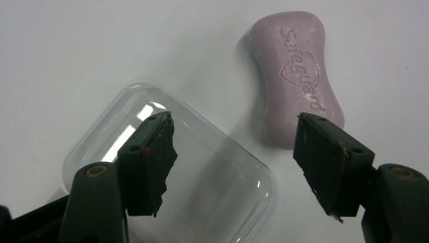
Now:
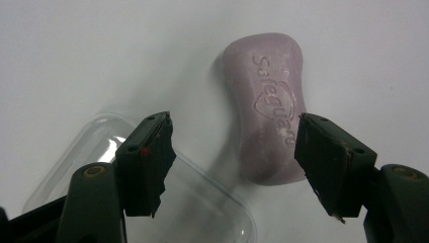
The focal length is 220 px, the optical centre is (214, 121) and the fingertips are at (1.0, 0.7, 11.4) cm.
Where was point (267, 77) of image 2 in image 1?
[294, 48]
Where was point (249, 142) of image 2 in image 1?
[275, 106]
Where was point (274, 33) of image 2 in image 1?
[300, 11]
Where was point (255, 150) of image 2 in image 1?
[281, 113]
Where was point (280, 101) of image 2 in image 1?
[305, 69]
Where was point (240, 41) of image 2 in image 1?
[269, 17]
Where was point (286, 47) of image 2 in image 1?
[312, 22]
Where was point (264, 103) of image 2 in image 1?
[291, 70]
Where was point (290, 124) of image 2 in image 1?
[315, 90]
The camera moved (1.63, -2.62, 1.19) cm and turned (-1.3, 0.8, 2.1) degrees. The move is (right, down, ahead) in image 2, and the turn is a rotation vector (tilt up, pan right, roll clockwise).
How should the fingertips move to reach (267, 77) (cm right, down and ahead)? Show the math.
Match in image 1: (294, 48)
Lens distortion: small
Corrected for the turn = (294, 48) rotated by (1.3, -0.8, -2.1) degrees = (288, 40)
Disparity in y = 40 - 77 = -37 px
Pixels from centre = 40 - 121 = -81 px
Depth = (focal length * move down - pixels from centre * move ahead) / disparity = (220 * (-2.62) - (-81) * 1.19) / (-37) = (-576.4 - (-96.39)) / (-37) = -480.01 / (-37) = 13.0 cm
Right of the camera = (x - centre x) * depth / focal length = (267 - 214) * 13.0 / 220 = 3.1 cm
Down from the camera = (y - centre y) * depth / focal length = (77 - 121) * 13.0 / 220 = -2.6 cm
From the fingertips = (right, down, depth) - fingertips = (3.1, -2.6, 13.0) - (1.0, 0.7, 11.4) = (2.1, -3.3, 1.6) cm
Would closing now pinch that exact spot? no
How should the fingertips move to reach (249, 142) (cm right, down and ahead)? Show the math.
Match in image 1: (275, 106)
Lens distortion: small
Corrected for the turn = (275, 106) rotated by (1.3, -0.8, -2.1) degrees = (271, 99)
Disparity in y = 99 - 142 = -43 px
Pixels from centre = 99 - 121 = -22 px
Depth = (focal length * move down - pixels from centre * move ahead) / disparity = (220 * (-2.62) - (-22) * 1.19) / (-43) = (-576.4 - (-26.18)) / (-43) = -550.22 / (-43) = 12.8 cm
Right of the camera = (x - centre x) * depth / focal length = (249 - 214) * 12.8 / 220 = 2.0 cm
Down from the camera = (y - centre y) * depth / focal length = (142 - 121) * 12.8 / 220 = 1.2 cm
From the fingertips = (right, down, depth) - fingertips = (2.0, 1.2, 12.8) - (1.0, 0.7, 11.4) = (1.0, 0.5, 1.4) cm
Would closing now pinch that exact spot? maybe
